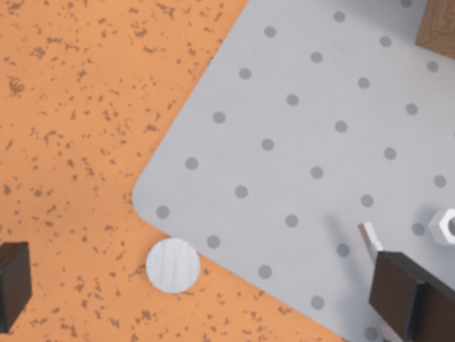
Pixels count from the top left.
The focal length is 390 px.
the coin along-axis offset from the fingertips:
0.073 metres
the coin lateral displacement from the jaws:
left 0.008 metres
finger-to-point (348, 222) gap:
0.117 metres
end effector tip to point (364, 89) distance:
0.156 metres
